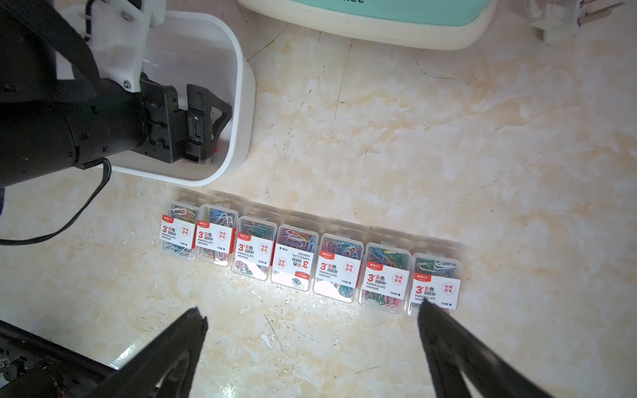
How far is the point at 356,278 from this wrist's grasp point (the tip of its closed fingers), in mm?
179

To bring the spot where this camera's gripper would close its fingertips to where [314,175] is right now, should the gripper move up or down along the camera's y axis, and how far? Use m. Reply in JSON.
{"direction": "up", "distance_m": 0.071}

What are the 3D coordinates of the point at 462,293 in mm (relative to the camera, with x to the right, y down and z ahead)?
(181, 112, 266)

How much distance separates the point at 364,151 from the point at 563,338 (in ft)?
0.982

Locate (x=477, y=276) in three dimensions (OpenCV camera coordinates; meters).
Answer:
(0.196, 0.092, 0.262)

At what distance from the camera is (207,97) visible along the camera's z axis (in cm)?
21.3

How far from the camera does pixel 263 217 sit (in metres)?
0.299

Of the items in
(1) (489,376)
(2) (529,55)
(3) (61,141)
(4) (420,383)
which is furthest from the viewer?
(4) (420,383)

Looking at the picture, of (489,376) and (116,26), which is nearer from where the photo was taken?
(489,376)

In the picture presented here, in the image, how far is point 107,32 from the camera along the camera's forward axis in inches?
6.92

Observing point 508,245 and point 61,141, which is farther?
point 508,245

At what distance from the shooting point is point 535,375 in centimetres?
26.0

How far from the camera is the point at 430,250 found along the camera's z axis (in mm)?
269

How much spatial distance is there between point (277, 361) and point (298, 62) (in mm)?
377

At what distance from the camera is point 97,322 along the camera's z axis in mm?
362

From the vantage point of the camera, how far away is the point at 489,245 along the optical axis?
0.844ft

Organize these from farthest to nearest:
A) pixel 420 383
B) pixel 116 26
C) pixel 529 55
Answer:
pixel 420 383
pixel 529 55
pixel 116 26

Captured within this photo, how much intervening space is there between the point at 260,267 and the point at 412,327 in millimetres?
203

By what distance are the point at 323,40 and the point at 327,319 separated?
0.331 m

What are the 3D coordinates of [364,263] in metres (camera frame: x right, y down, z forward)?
(0.063, 0.078, 0.263)

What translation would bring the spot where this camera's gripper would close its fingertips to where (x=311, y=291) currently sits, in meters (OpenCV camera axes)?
(-0.001, 0.073, 0.203)

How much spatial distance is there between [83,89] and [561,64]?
1.421ft

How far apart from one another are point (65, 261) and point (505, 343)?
640 millimetres

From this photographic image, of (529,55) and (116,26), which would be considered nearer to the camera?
(116,26)

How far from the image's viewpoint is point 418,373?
0.283 metres

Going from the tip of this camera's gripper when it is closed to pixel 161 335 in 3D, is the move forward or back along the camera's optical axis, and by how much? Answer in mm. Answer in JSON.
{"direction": "back", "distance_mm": 19}

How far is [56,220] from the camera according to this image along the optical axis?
358 mm
